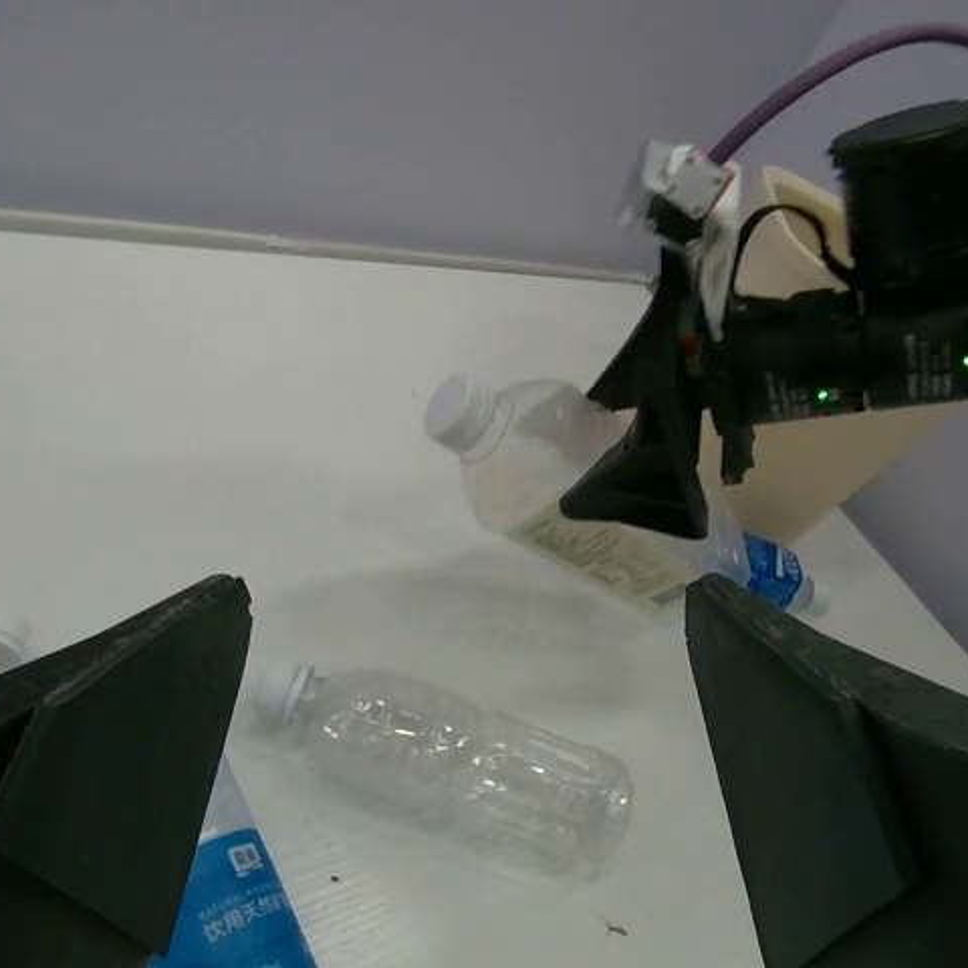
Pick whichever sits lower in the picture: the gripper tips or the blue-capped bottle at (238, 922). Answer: The blue-capped bottle at (238, 922).
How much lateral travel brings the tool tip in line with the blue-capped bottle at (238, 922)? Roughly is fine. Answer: 97 mm to the left.
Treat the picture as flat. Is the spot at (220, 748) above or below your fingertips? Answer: Below.
